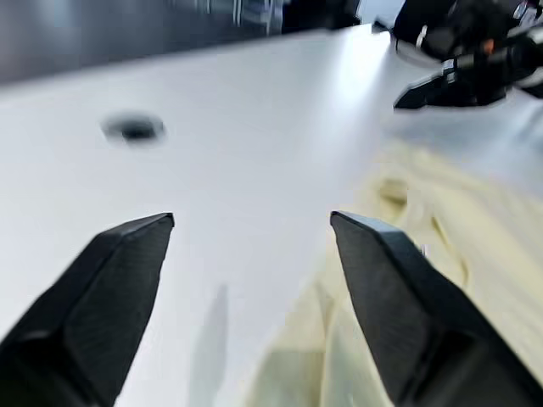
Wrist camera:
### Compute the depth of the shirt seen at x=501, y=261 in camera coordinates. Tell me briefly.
Measured from the camera, the shirt seen at x=501, y=261 is 21.3 centimetres away.

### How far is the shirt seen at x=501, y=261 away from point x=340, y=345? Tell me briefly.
The straight-line distance between the shirt seen at x=501, y=261 and point x=340, y=345 is 16.9 centimetres.

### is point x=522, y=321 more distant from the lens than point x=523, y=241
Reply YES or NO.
NO

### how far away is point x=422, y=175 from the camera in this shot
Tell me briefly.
Point x=422, y=175 is at a depth of 29.4 centimetres.

